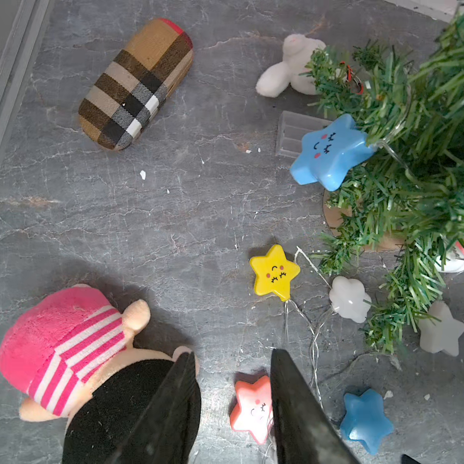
**Question:** If rows were numbered upward starting from the bottom edge, which of the white plush rabbit or the light-blue star would be in a higher-numbered row?
**Answer:** The white plush rabbit.

**Question:** If I flick the light-blue star sideways toward whichever left-or-right border of the image is farthest, does it go right or left?
**Answer:** Left.

**Question:** If you read the image row by row starting at the top edge, which of the white plush rabbit or the light-blue star comes up first?
**Answer:** The white plush rabbit.

**Question:** If the gripper shifted slightly left, as seen from its camera, would its distance to the light-blue star become larger or smaller?
**Answer:** Larger.

**Question:** Would the white plush rabbit need a longer hook than the light-blue star to pull it in to the camera?
**Answer:** Yes.

